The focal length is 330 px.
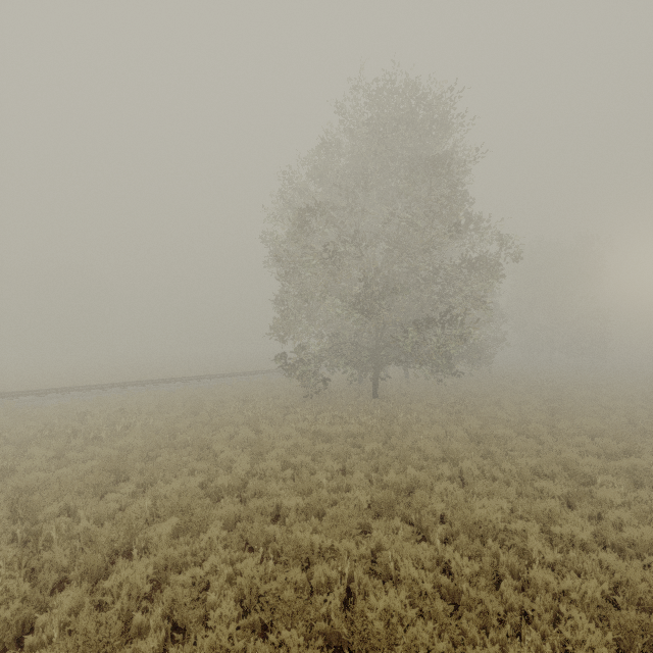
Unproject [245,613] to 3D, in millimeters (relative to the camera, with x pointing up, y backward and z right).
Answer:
(-4412, -5016, -1246)

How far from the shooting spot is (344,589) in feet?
17.5

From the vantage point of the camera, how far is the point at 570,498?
8.00 metres

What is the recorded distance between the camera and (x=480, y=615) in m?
4.59

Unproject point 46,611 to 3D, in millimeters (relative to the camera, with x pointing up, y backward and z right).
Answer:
(-4408, -5047, -4329)

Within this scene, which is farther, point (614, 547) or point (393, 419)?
point (393, 419)

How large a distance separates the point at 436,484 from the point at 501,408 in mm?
12163

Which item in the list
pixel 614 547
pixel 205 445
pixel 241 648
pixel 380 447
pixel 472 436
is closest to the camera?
pixel 241 648

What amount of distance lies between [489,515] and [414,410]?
9.32 meters

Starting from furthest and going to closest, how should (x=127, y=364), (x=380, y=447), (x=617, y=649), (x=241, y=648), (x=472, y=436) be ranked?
(x=127, y=364)
(x=472, y=436)
(x=380, y=447)
(x=617, y=649)
(x=241, y=648)

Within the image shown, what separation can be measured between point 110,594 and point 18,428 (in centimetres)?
1216

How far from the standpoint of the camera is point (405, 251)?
17.8 m

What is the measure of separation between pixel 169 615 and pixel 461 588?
4.47m

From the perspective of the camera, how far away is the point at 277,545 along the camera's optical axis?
242 inches

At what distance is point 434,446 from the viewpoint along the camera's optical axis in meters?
11.7

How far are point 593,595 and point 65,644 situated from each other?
730 cm

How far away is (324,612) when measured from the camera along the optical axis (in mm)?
4680

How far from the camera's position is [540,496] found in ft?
28.7

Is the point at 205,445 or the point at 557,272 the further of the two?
the point at 557,272

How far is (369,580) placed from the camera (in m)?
5.35

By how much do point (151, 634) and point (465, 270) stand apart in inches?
1152

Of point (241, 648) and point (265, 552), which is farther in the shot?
point (265, 552)
